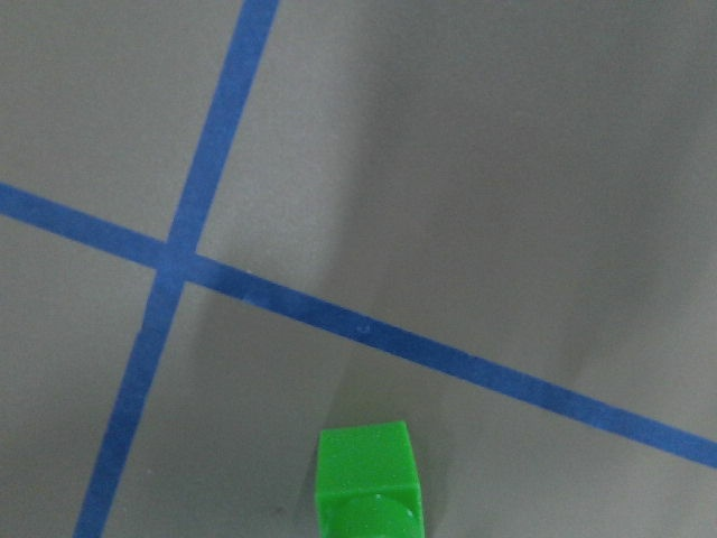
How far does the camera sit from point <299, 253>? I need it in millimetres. 172 mm
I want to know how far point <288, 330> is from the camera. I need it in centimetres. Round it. 18 cm
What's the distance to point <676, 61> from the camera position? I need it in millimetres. 163 mm
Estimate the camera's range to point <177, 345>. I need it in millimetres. 177 mm
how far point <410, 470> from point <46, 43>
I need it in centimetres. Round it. 17 cm
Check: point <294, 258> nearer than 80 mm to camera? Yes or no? no
